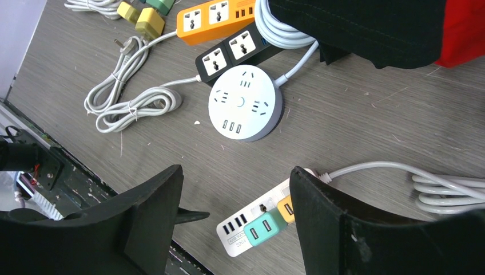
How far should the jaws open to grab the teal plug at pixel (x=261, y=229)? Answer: I'd estimate 25 mm.
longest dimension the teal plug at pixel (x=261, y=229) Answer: It's about 45 mm long.
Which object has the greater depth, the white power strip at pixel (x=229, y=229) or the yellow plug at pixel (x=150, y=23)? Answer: Probably the yellow plug.
